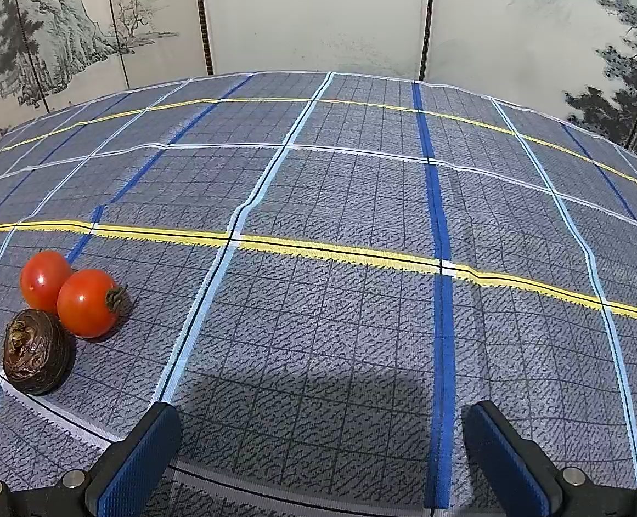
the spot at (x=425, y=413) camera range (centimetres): 10
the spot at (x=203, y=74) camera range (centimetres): 73
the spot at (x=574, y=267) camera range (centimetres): 15
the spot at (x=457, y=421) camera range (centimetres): 10
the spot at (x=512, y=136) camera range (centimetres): 28
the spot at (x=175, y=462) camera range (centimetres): 9
